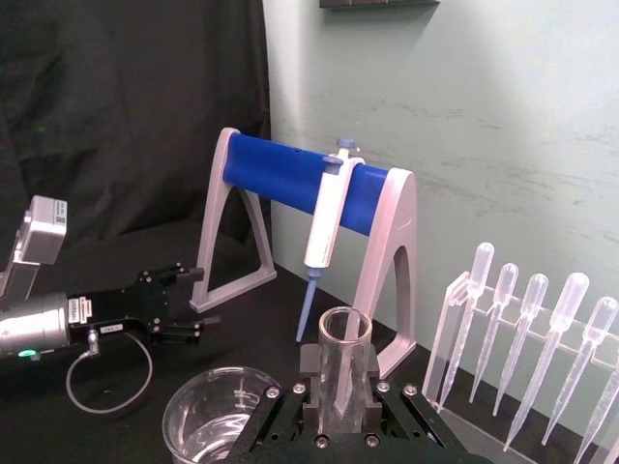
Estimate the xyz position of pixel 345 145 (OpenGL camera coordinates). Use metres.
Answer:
(0.037, 0.088, -0.384)

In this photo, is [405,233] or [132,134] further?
[132,134]

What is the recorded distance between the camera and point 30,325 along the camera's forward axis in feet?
1.183

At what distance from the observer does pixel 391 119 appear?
2.689 ft

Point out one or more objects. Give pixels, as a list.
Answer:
- beaker (218, 417)

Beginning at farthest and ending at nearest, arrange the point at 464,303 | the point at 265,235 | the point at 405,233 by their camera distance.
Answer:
the point at 265,235 → the point at 405,233 → the point at 464,303

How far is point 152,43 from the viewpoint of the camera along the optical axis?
725 mm

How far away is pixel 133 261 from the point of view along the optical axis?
74.1 cm

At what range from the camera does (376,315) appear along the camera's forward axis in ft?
3.399

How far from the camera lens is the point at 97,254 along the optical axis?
75.5 cm

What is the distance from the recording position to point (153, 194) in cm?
83.4

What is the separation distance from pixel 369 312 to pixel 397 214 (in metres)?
0.108

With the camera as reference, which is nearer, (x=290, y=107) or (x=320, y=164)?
(x=320, y=164)

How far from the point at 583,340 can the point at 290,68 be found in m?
0.889

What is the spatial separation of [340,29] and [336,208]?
24.09 inches

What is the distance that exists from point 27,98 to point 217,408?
62.0 centimetres

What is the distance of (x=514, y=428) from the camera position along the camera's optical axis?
1.185 feet

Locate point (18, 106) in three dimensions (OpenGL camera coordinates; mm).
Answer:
(-486, 212, -632)
